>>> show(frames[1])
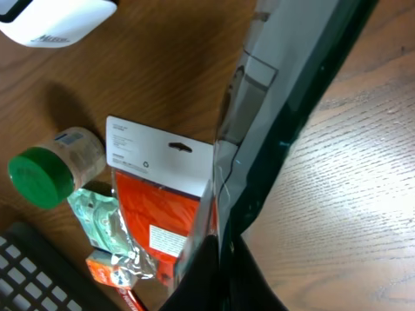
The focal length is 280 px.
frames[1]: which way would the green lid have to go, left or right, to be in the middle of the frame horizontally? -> right
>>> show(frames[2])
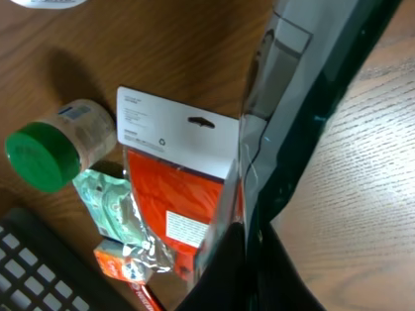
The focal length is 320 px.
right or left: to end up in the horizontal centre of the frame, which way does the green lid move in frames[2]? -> right
